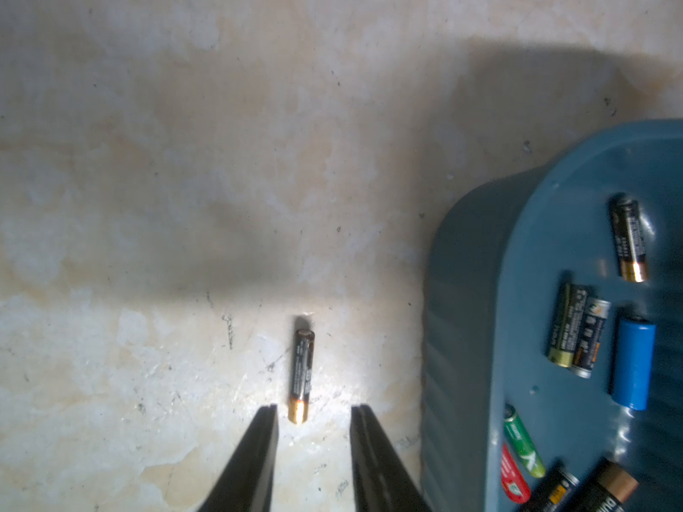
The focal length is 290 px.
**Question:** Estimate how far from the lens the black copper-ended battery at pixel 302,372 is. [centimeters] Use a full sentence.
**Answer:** From where the picture was taken, the black copper-ended battery at pixel 302,372 is about 13.8 cm away.

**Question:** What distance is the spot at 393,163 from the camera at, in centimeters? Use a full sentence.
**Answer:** The camera sees the spot at 393,163 at a depth of 14.5 cm.

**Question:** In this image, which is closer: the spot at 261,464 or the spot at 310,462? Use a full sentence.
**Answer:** Comparing the spot at 261,464 and the spot at 310,462, the smaller distance from the camera belongs to the spot at 261,464.

